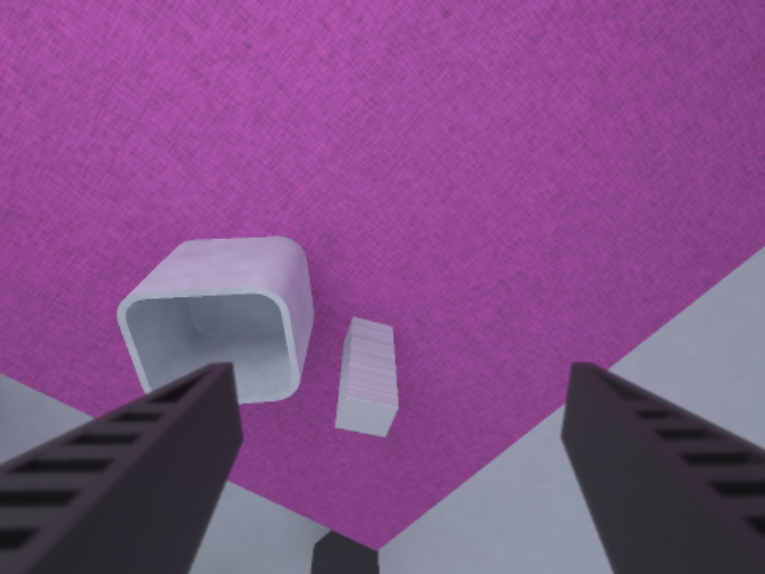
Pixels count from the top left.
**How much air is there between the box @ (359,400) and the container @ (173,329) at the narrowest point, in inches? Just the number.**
1.6

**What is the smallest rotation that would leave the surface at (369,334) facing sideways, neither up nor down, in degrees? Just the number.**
0

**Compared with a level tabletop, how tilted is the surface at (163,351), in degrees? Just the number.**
90

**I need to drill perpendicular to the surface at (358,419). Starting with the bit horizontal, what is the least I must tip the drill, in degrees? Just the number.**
90

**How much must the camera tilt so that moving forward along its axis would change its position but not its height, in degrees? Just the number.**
63

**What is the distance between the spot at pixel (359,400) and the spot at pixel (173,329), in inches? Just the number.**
8.0

